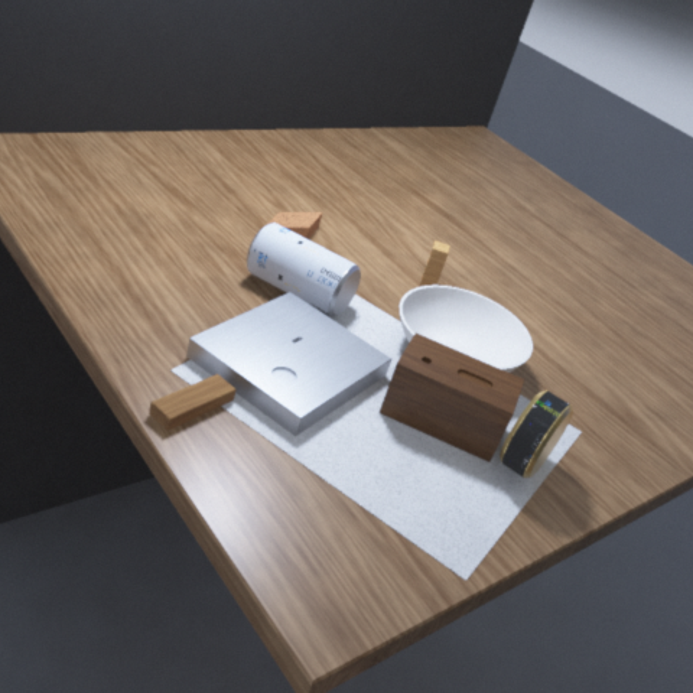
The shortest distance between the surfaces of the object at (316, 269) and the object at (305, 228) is 7.9 centimeters.
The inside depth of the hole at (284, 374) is 0.3 centimeters.
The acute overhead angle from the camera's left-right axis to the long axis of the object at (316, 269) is 29 degrees.
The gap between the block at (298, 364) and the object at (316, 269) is 0.9 centimeters.
